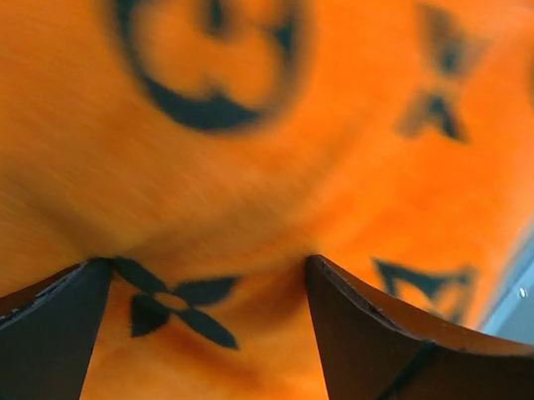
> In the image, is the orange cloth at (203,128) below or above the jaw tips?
above
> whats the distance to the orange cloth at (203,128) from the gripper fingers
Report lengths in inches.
2.1 in
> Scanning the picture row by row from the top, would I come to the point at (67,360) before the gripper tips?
no
